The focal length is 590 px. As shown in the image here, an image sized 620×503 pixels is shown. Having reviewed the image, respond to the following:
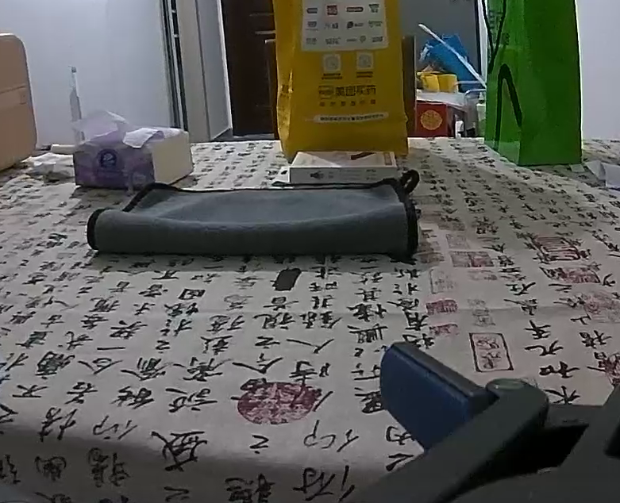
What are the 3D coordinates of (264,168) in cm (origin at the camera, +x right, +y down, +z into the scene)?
(-6.2, -11.5, 81.6)

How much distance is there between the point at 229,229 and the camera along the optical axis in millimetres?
500

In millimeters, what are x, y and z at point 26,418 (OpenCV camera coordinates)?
(-148, 93, 283)

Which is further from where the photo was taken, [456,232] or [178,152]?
[178,152]

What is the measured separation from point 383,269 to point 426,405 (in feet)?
1.17

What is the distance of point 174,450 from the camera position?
0.27 meters

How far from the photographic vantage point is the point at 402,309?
40.5 centimetres

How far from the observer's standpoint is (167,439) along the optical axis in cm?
27.6

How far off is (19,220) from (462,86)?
242.0cm

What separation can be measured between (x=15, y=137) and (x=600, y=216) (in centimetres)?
87.8

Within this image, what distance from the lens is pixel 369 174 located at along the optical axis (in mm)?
706

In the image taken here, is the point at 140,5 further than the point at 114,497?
Yes

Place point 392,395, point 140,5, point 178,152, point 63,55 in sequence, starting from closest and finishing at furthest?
point 392,395
point 178,152
point 63,55
point 140,5

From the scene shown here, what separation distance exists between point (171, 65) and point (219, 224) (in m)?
3.75

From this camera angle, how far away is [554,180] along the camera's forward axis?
696mm

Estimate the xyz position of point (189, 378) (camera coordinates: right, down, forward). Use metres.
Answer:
(-0.068, 0.074, 0.330)

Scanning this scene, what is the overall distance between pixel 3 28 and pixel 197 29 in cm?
185.1

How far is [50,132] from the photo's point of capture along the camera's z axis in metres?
3.09

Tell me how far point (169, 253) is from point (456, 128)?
6.222 ft

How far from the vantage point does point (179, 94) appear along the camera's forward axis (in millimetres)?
4135

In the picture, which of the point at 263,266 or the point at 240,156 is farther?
the point at 240,156

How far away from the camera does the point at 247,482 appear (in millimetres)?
263

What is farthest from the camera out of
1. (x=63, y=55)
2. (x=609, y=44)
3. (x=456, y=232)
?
(x=63, y=55)
